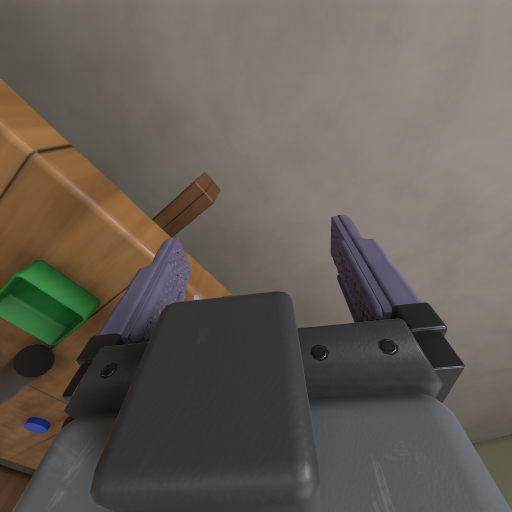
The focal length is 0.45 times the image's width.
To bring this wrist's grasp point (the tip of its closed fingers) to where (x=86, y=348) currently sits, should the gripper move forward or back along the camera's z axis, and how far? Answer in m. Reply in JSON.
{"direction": "back", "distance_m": 0.068}

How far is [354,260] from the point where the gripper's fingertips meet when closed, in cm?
6.6

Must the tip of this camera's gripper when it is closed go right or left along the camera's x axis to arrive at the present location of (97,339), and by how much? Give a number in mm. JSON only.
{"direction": "left", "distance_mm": 61}

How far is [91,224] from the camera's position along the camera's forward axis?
0.24m

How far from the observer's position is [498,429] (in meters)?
1.93

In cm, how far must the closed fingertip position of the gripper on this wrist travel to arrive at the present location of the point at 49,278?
24.6

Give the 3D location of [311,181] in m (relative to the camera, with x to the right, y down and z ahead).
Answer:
(0.223, -0.300, 0.977)

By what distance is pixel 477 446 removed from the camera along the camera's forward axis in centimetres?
202.6

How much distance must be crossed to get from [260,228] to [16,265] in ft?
2.88

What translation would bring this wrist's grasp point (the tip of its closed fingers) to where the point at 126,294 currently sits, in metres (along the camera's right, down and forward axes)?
(-0.061, 0.025, -0.043)

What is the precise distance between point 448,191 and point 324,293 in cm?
68.5

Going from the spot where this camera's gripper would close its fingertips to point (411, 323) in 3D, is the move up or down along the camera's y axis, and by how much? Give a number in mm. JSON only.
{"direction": "down", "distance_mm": 28}

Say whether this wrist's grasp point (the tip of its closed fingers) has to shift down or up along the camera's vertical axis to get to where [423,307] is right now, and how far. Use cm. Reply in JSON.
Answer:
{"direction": "down", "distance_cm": 2.4}

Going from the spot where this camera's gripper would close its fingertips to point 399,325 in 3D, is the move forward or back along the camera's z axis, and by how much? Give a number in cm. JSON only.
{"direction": "back", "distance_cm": 9.0}

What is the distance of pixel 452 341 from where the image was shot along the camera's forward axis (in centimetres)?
142.7

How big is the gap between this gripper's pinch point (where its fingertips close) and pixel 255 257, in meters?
1.01

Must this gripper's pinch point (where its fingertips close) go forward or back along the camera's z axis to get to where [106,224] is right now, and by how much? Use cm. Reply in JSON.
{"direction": "forward", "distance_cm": 8.3}

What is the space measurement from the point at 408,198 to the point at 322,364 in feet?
3.77

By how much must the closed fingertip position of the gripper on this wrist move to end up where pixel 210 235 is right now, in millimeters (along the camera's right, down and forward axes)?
(-209, -87, 959)

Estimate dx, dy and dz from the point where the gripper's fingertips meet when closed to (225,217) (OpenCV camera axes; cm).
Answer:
(-13.4, -16.3, 91.1)
